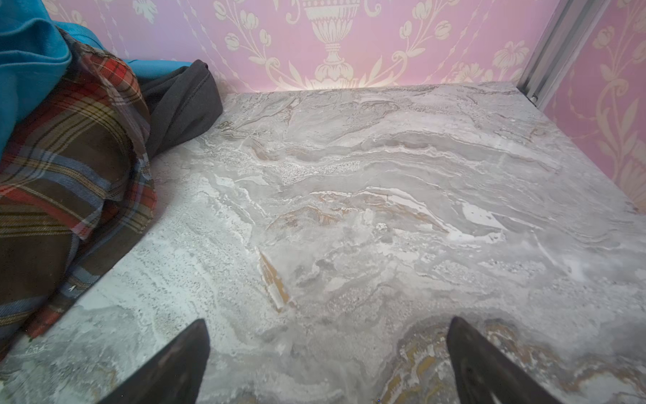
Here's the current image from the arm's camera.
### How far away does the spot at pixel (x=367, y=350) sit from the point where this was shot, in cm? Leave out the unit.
16.0

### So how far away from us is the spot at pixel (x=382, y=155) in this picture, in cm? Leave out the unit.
27.9

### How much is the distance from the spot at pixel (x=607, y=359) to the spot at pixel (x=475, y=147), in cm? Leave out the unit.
19.7

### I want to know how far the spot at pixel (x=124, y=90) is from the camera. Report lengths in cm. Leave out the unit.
24.8

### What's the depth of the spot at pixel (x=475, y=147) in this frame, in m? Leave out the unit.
0.276

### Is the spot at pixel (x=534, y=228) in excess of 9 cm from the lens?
yep

